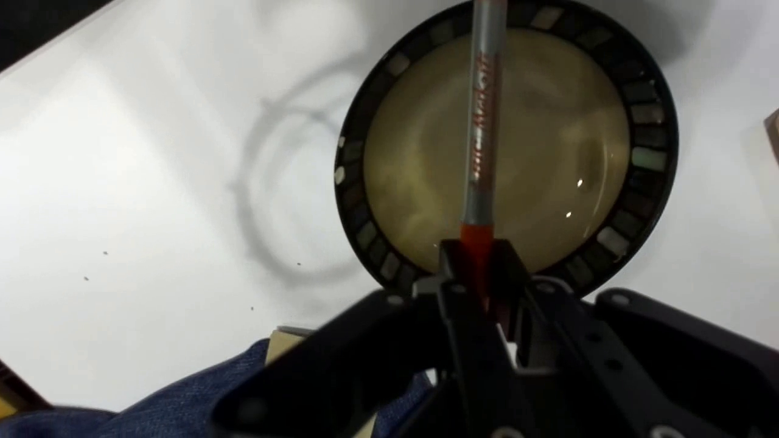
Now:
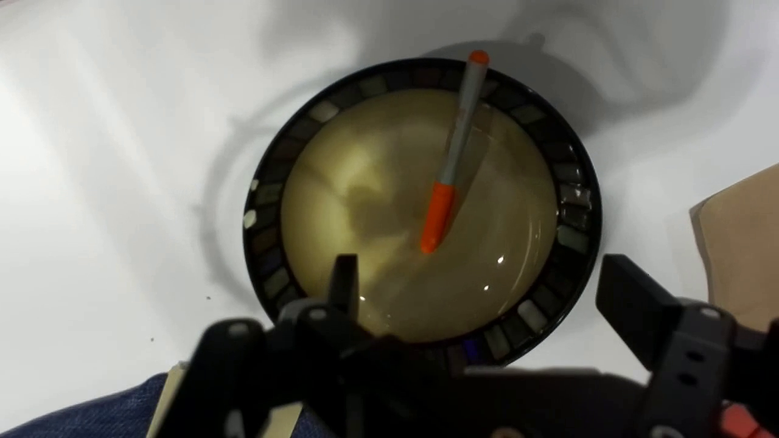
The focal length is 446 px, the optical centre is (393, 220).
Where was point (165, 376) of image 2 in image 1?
[267, 340]
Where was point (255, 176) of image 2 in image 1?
[342, 134]
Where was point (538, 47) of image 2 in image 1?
out of view
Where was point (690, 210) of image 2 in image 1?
[765, 121]
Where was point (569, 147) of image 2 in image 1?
[638, 65]
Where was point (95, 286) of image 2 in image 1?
[199, 262]
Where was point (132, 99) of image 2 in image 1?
[216, 83]
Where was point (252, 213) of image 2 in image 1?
[341, 169]
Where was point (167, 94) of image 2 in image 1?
[246, 74]
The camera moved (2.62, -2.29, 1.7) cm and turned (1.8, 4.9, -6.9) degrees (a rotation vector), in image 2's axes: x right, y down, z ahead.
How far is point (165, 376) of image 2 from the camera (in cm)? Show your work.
Match in image 1: (267, 340)
Lens distortion: small
Corrected for the turn = (267, 340) rotated by (-1.8, -4.9, 6.9) degrees = (208, 340)
Parallax in x = 208 - 165 = 43 px
Pixels from centre = 208 - 393 = -185 px
Depth = (focal length * move right - pixels from centre * move ahead) / parallax = (446 * 2.62 - (-185) * 1.7) / 43 = (1168.52 - (-314.5)) / 43 = 1483.02 / 43 = 34.5 cm
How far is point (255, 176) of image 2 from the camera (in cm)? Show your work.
Match in image 1: (342, 134)
Lens distortion: small
Corrected for the turn = (342, 134) rotated by (-1.8, -4.9, 6.9) degrees = (313, 140)
Parallax in x = 313 - 255 = 58 px
Pixels from centre = 313 - 393 = -80 px
Depth = (focal length * move right - pixels from centre * move ahead) / parallax = (446 * 2.62 - (-80) * 1.7) / 58 = (1168.52 - (-136)) / 58 = 1304.52 / 58 = 22.5 cm
